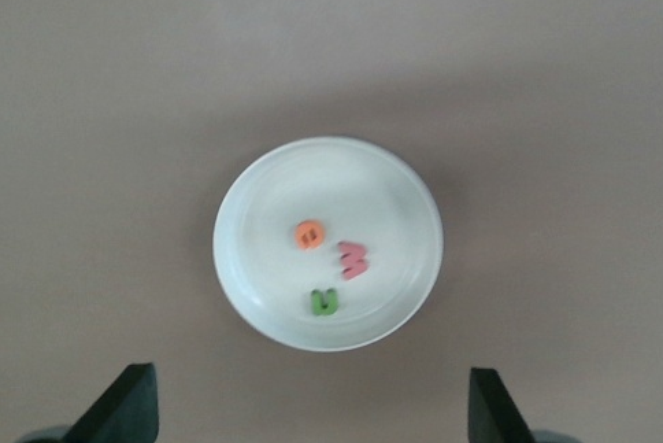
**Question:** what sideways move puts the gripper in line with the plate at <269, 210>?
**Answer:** 6.1 cm left

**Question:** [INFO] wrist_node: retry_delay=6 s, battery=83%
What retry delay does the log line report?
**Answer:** 6 s

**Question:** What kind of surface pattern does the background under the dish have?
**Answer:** It is plain, with no printed pattern and only soft shading.

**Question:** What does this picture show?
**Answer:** It shows a round white plate holding three small colourful pieces, seen from above between two dark gripper fingers.

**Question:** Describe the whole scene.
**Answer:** A pale round dish sits on a plain beige-grey surface, with an orange, a pink and a green piece shaped like letters or numbers on it. Two dark gripper fingers reach in from the bottom left and bottom right. A soft shadow falls around the dish.

